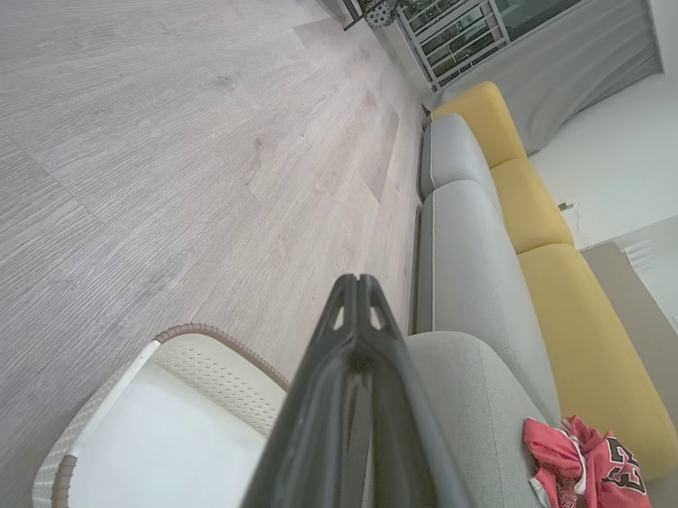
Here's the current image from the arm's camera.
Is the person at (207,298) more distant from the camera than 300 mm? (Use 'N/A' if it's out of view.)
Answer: N/A
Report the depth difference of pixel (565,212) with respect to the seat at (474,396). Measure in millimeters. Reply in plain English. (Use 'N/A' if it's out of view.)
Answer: The gap is 1811 mm.
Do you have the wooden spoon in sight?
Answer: no
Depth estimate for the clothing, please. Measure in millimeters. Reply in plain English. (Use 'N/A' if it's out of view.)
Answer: Somewhere near 523 mm.
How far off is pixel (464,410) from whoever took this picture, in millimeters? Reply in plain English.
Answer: Around 570 mm.
